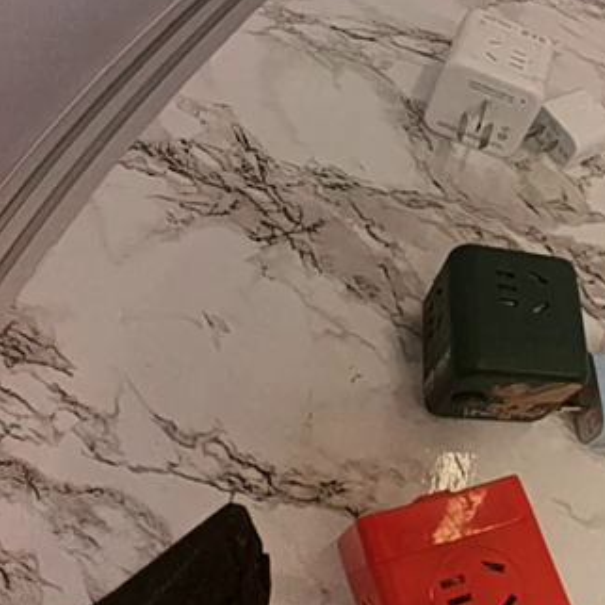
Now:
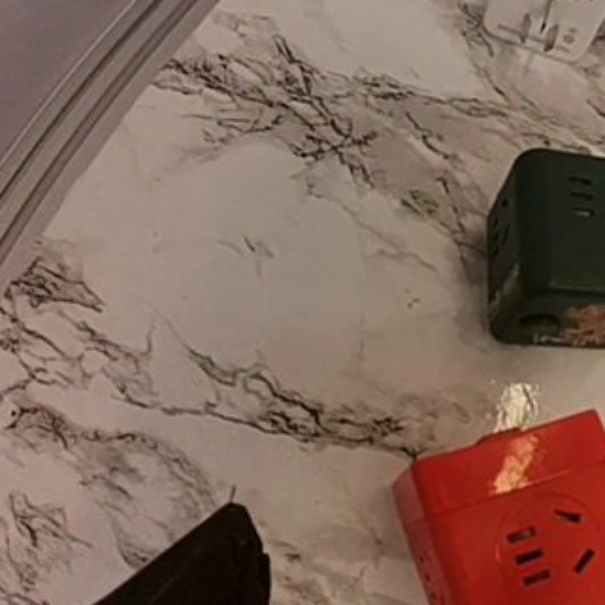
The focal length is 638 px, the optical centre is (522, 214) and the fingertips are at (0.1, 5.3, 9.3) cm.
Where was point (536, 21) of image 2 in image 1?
[472, 120]
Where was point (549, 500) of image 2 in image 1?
[477, 552]
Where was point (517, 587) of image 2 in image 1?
out of view
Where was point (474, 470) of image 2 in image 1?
[411, 525]
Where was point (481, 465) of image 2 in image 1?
[417, 521]
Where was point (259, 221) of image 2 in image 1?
[217, 299]
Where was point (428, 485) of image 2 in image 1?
[371, 538]
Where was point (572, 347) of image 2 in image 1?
[498, 420]
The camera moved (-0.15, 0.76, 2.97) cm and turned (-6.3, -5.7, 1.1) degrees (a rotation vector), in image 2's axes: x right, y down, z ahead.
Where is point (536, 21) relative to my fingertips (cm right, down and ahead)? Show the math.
Match in image 1: (472, 120)
Lens distortion: too large to triangulate
Depth by eye ≈ 31.3 cm
Right of the camera ≈ 0.7 cm
Down from the camera ≈ -9.7 cm
Offset = (right, down, depth) - fingertips = (0.7, -9.7, 31.3) - (0.1, 5.3, 9.3) = (0.6, -15.0, 22.0) cm
Would closing now pinch that exact spot? no
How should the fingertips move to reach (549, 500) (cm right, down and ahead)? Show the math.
Match in image 1: (477, 552)
Lens distortion: too large to triangulate
Depth by eye ≈ 16.4 cm
Right of the camera ≈ 0.7 cm
Down from the camera ≈ 7.9 cm
Offset = (right, down, depth) - fingertips = (0.7, 7.9, 16.4) - (0.1, 5.3, 9.3) = (0.6, 2.6, 7.1) cm
Would closing now pinch that exact spot? no
